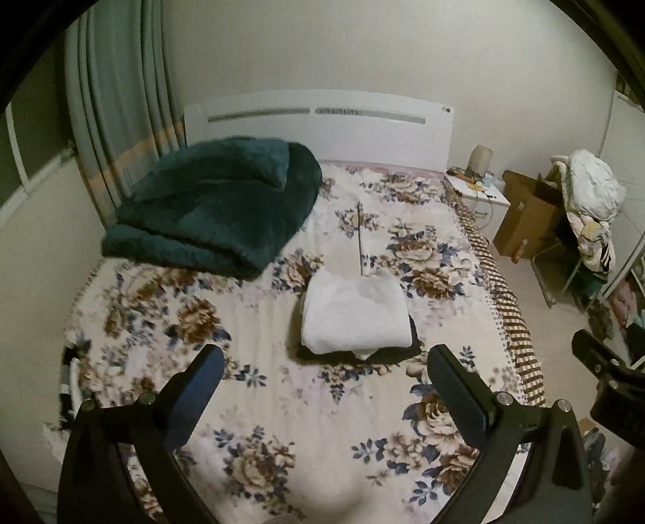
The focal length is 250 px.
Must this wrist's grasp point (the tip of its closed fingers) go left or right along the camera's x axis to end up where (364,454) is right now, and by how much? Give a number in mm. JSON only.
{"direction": "right", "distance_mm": 84}

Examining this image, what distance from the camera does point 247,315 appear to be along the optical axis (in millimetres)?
645

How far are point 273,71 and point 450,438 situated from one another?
5.852 feet

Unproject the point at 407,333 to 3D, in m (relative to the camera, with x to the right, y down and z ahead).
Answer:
(0.182, 0.134, 0.505)

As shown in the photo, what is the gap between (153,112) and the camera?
0.967 metres

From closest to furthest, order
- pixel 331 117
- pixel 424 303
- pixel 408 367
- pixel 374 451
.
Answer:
pixel 374 451 → pixel 408 367 → pixel 424 303 → pixel 331 117

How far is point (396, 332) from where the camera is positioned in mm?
500

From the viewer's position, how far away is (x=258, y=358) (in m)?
0.563

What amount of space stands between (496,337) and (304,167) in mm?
1012

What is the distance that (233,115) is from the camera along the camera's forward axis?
1.236m

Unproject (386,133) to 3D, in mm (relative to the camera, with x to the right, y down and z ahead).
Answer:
(372, -838, 1277)

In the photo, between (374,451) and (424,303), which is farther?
(424,303)

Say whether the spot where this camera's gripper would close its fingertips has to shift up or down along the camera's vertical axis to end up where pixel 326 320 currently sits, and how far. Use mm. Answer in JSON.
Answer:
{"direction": "down", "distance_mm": 67}

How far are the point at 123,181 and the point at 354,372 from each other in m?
1.392

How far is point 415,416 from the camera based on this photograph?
46.1 centimetres

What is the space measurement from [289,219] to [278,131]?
82.9 cm

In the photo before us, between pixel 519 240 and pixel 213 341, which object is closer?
pixel 213 341

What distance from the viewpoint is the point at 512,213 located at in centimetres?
134.5

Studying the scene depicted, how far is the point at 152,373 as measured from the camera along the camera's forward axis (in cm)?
49.5

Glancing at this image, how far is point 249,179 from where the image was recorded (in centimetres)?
85.7

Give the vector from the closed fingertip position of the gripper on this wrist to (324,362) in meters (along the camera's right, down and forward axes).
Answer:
(0.000, 0.181, 0.433)

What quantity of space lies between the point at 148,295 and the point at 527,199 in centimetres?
207.7

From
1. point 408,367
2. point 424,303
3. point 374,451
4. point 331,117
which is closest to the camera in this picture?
point 374,451

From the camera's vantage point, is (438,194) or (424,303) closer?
(424,303)

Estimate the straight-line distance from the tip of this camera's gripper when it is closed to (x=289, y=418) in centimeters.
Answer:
44.4

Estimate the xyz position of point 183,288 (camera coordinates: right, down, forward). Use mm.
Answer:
(-446, 50, 688)

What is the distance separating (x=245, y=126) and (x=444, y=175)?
1.304 metres
